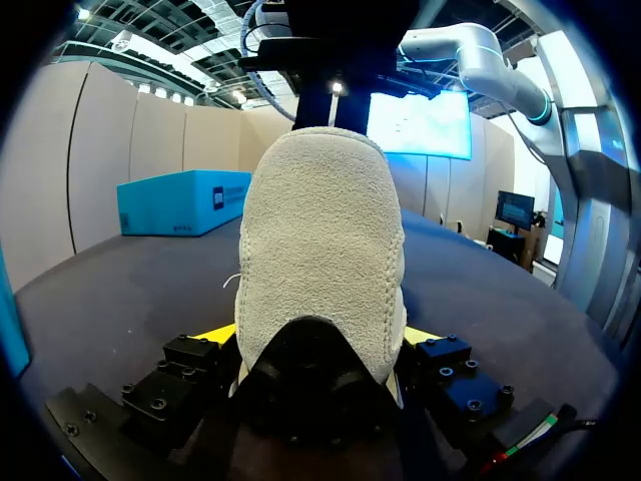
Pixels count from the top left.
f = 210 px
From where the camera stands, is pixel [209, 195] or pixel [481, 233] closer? Pixel [209, 195].
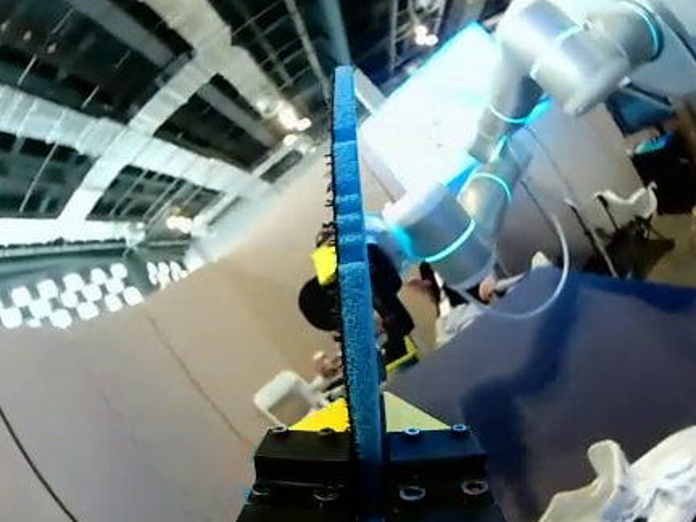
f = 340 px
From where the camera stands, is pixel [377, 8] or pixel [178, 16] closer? Pixel [178, 16].
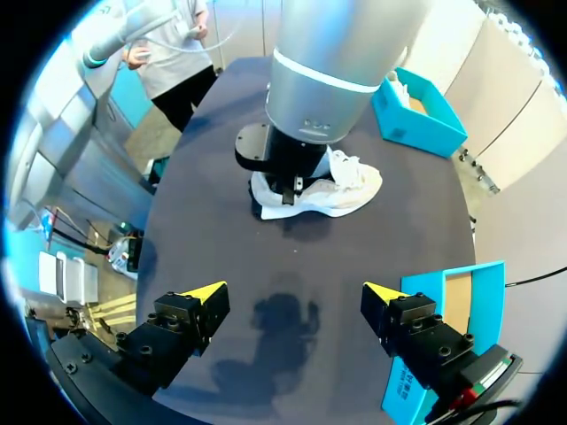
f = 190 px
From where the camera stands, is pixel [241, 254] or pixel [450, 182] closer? Pixel [241, 254].
